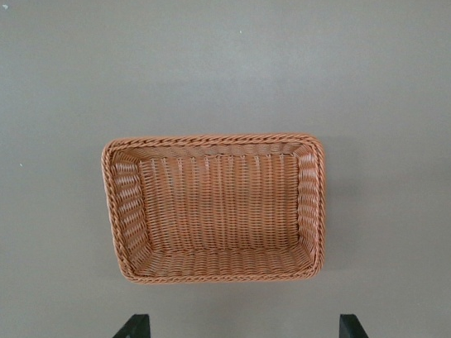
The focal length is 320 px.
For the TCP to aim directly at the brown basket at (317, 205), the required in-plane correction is nine centimetres to the right and two centimetres up.
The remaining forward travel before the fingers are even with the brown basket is thirty-five centimetres.
